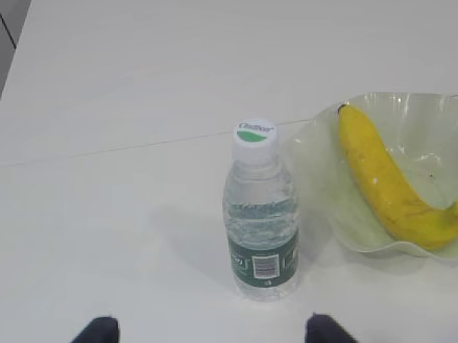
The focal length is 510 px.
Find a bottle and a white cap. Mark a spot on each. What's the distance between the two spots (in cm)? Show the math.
Bottle: pixel (259, 192), depth ~ 36.1 cm
White cap: pixel (255, 135), depth ~ 33.2 cm
Difference in the image plane ~ 3.6 cm
Depth difference = 36.1 - 33.2 = 2.9 cm
Distance = sqrt(difference in the image plane**2 + depth difference**2) = sqrt(3.6**2 + 2.9**2) = 4.6 cm
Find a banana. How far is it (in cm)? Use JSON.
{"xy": [410, 219], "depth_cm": 43.3}
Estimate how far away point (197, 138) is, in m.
0.607
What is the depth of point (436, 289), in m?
0.433
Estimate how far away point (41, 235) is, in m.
0.544
